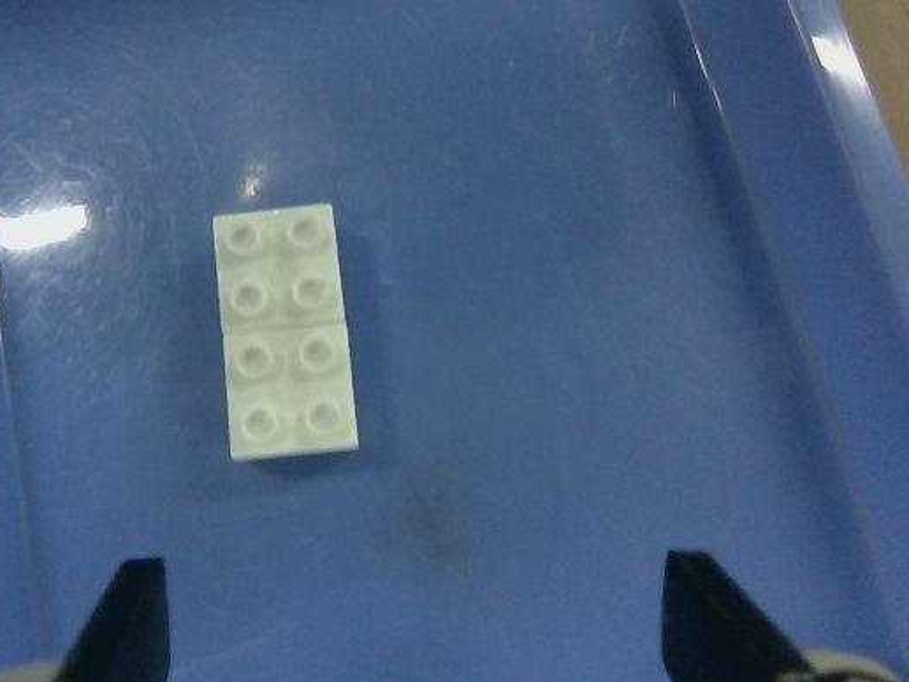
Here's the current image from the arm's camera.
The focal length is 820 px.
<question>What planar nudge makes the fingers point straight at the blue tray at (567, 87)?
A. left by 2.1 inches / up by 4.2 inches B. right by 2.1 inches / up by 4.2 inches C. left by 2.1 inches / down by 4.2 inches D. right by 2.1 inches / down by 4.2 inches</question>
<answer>B</answer>
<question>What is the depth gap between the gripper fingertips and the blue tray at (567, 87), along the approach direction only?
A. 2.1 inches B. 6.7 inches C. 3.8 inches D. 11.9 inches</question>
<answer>C</answer>
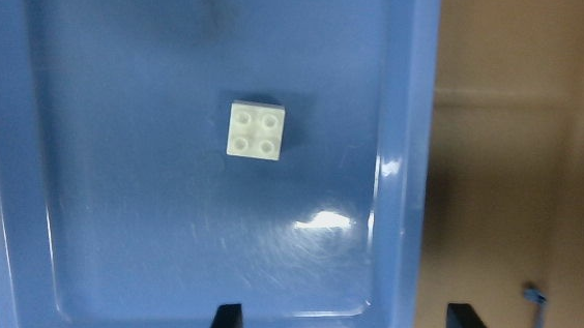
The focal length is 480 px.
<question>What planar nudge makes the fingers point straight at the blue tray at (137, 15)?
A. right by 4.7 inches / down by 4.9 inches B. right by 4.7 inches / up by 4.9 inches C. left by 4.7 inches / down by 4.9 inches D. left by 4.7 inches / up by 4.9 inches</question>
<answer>D</answer>
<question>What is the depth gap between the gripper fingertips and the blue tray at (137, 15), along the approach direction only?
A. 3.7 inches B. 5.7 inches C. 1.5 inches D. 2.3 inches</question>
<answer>B</answer>
